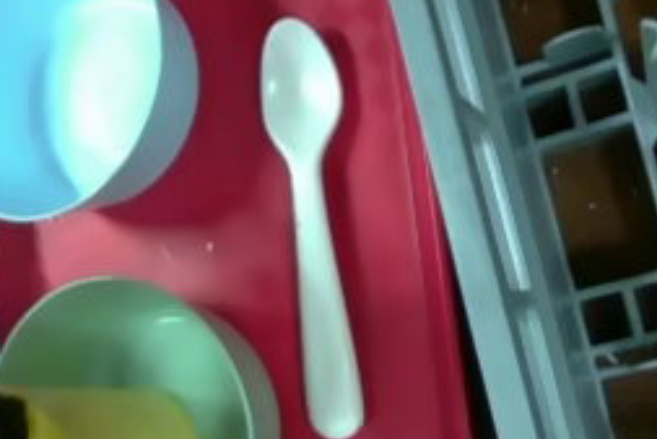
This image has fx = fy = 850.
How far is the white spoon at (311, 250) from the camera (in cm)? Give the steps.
Actual span ≈ 15.8 cm
Edge pixels: (296, 18), (324, 438)
Span in pixels = √((324 - 296)² + (438 - 18)²) = 421 px
Distance = focal length × actual span / span in pixels = 850 × 15.8 / 421 = 31.9 cm
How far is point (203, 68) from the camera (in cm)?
35.0
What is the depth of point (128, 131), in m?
0.361
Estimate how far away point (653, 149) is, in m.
0.268
